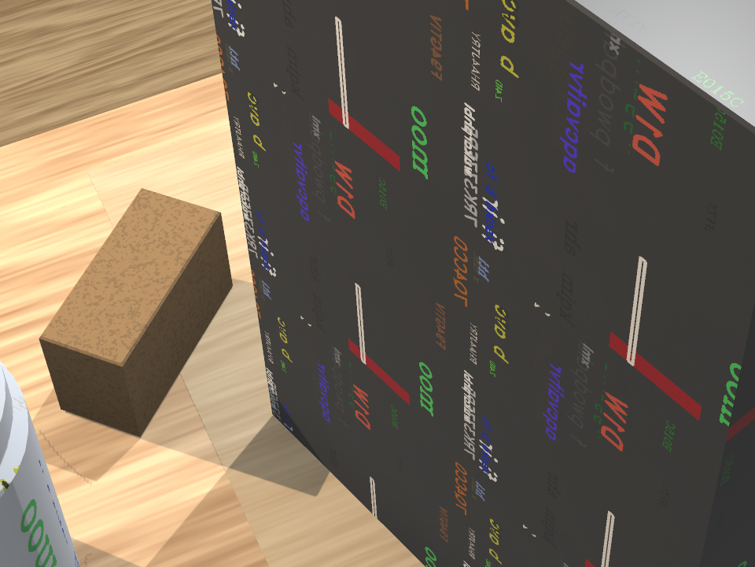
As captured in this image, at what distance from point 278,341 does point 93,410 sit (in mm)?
90

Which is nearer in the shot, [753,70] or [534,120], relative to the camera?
[753,70]

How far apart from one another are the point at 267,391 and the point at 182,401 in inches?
1.31

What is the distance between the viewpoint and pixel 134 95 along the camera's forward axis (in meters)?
2.130

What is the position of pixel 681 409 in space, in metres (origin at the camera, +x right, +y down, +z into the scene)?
(0.073, 0.030, 0.417)

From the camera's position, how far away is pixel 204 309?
2.250ft

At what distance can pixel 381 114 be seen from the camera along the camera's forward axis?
459 mm

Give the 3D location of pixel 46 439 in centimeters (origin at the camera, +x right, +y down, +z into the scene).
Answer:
(-12.6, 6.0, 66.5)

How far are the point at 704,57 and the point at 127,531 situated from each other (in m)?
0.355

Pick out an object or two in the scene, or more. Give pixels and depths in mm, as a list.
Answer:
- box (138, 312): 642 mm

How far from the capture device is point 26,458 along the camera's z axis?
532 millimetres

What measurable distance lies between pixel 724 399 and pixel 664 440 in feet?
0.119

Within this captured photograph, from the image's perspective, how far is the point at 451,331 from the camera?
49.7cm

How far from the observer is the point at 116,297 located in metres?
0.647

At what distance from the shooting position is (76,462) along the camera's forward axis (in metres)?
0.658

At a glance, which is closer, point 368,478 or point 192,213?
point 368,478

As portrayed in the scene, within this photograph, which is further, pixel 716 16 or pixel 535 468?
pixel 535 468

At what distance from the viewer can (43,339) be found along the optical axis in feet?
2.090
